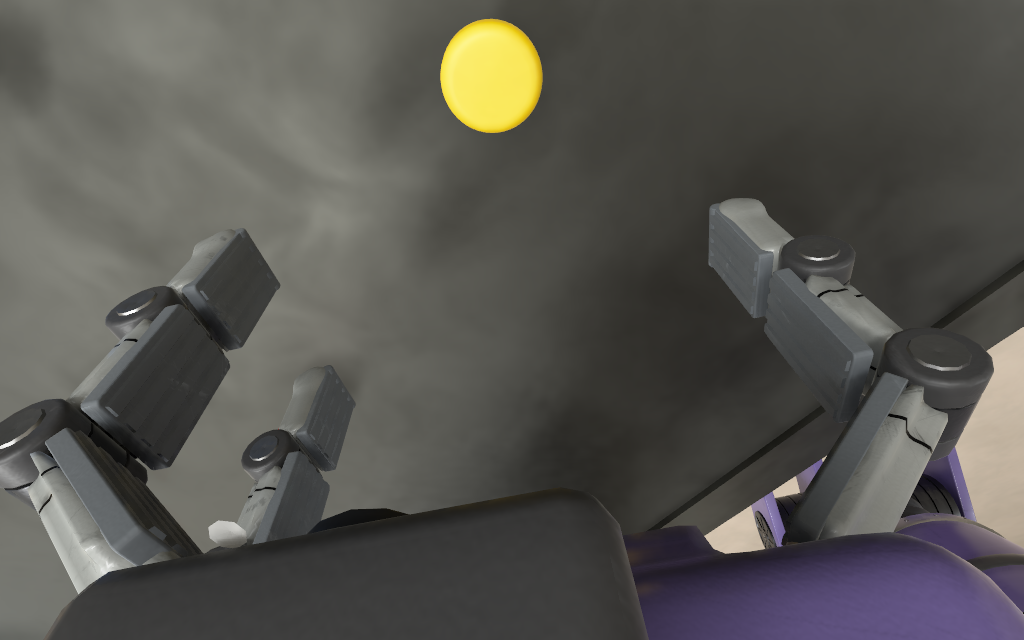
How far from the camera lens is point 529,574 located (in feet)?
0.07

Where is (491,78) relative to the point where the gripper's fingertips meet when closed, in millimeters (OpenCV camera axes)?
(-2, -57, -13)

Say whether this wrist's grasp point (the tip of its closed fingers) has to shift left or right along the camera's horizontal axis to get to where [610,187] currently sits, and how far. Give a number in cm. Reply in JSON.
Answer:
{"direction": "right", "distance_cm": 4.6}

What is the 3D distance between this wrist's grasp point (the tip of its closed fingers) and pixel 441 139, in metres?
0.07

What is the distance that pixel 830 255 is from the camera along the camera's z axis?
11.0 centimetres

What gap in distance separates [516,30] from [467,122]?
28 millimetres

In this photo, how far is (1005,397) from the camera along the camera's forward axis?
1742mm

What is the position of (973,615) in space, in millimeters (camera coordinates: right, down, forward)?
(32, 20, 34)

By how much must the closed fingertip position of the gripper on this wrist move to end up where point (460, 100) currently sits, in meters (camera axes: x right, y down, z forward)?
(-0.012, -0.052, -0.010)

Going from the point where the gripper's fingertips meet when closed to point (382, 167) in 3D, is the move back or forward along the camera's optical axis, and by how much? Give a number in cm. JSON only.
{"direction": "forward", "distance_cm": 4.5}

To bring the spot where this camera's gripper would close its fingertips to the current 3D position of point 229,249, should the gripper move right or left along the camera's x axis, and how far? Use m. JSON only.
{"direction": "left", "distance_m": 0.070}

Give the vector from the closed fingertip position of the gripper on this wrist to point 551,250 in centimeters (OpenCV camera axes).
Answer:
(2.2, -2.0, 7.3)

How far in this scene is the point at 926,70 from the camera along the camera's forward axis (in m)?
0.19

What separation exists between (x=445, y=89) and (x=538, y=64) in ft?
0.09

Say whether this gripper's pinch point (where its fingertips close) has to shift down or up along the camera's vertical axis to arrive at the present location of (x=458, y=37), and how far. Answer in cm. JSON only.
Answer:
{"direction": "up", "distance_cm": 6.6}

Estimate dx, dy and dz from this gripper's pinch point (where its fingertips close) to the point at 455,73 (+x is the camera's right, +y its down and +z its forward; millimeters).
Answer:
(-12, -58, -14)

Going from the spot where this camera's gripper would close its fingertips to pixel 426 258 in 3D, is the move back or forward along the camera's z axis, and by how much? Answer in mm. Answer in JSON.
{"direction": "forward", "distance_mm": 72}

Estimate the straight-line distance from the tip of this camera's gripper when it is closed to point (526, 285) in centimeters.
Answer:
8.5

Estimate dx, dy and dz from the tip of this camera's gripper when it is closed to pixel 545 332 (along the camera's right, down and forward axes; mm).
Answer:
(21, 18, 103)

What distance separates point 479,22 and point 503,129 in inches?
1.13
